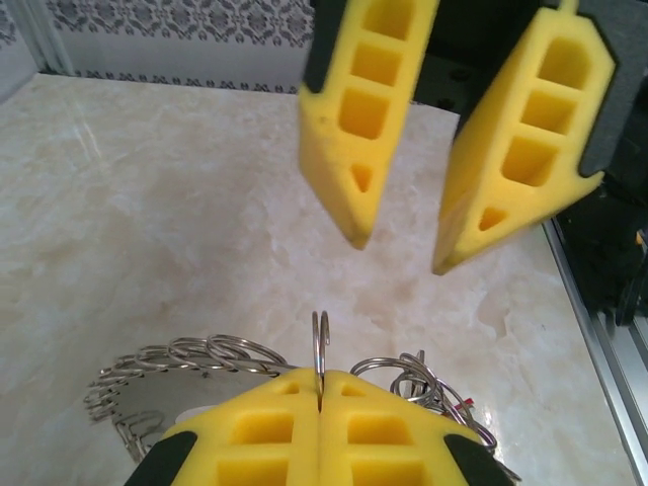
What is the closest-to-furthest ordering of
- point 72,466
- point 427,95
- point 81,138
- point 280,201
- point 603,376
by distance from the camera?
point 427,95 < point 72,466 < point 603,376 < point 280,201 < point 81,138

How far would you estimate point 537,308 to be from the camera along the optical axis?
0.352m

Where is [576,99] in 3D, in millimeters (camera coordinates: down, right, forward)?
(-33, 58, 87)

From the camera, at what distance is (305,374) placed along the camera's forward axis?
0.284 feet

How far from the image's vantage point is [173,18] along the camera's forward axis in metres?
0.607

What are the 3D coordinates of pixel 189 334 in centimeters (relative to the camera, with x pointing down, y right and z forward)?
(7.2, -10.5, 32.6)

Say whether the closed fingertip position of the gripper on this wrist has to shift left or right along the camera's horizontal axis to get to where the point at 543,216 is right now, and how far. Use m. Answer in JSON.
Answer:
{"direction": "right", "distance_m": 0.051}

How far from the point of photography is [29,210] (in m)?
0.416

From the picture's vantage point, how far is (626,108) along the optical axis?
3.45 inches

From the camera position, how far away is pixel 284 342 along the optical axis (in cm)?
32.5

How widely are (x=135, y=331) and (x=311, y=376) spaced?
28.6 cm

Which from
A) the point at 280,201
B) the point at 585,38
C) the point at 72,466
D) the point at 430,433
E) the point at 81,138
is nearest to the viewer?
the point at 430,433

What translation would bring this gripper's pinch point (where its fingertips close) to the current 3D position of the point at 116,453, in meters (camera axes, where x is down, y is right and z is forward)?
(0.105, -0.136, 0.172)

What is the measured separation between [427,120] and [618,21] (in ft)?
1.614

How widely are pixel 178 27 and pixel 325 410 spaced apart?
695 mm

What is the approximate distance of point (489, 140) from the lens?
91 millimetres

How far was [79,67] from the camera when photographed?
0.683m

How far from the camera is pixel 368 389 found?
0.080 meters

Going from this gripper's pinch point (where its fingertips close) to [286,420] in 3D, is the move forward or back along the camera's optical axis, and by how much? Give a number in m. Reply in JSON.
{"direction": "back", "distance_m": 0.022}

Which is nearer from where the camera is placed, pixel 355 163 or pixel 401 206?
pixel 355 163

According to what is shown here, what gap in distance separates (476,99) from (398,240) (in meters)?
0.282

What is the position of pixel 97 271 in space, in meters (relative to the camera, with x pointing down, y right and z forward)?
(0.024, -0.203, 0.366)

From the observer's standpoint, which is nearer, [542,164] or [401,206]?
[542,164]

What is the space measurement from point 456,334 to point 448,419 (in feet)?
0.931

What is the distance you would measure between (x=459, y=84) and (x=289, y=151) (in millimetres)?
374

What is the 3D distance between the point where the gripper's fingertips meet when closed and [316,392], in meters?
0.016

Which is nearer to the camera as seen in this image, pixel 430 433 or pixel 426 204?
pixel 430 433
